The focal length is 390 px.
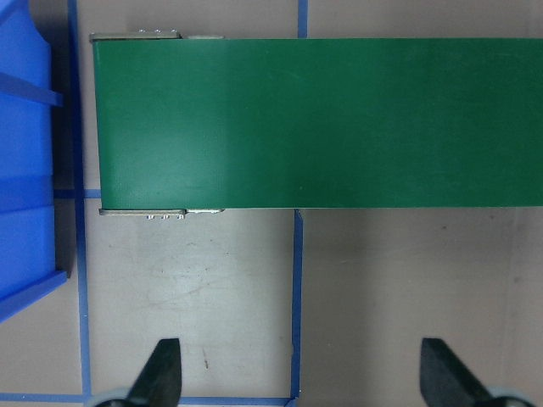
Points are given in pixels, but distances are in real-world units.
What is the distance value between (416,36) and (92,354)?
1.637 ft

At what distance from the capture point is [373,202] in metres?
0.36

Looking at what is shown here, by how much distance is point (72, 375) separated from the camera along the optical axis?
450 millimetres

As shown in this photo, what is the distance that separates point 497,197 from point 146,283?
0.37 metres

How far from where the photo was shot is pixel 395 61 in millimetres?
347

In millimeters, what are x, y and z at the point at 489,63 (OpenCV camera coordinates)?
(191, -126, 348)

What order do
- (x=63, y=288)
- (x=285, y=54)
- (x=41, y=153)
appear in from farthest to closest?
(x=63, y=288) → (x=41, y=153) → (x=285, y=54)

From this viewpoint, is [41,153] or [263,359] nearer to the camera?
[41,153]

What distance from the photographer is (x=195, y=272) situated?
438 mm

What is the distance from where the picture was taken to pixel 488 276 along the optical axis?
0.44 meters

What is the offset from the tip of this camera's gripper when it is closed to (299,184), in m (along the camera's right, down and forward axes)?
(0.011, -0.076, 0.196)

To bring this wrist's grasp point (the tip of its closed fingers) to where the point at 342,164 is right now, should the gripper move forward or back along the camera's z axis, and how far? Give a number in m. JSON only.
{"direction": "forward", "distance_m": 0.195}

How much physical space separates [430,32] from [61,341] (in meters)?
0.53

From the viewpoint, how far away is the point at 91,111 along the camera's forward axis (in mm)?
419

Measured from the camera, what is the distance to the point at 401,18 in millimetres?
410

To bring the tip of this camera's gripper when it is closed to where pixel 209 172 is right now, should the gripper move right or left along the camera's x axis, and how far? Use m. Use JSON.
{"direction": "left", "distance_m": 0.070}

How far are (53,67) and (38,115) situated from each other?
0.06m

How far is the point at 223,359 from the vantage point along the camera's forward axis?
449 millimetres

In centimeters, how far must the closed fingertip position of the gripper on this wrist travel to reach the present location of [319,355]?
31.3

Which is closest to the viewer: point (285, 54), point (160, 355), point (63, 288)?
point (160, 355)

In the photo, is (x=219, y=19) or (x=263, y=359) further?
(x=263, y=359)

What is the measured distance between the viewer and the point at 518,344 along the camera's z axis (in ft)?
1.47

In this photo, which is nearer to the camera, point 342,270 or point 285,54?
point 285,54

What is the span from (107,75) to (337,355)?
0.38m

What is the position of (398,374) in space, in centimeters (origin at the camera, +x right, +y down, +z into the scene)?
(14.3, 19.4, 45.1)

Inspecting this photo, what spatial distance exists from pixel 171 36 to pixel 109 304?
29.3 cm

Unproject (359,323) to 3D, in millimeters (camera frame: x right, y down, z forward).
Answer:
(97, 134, 445)
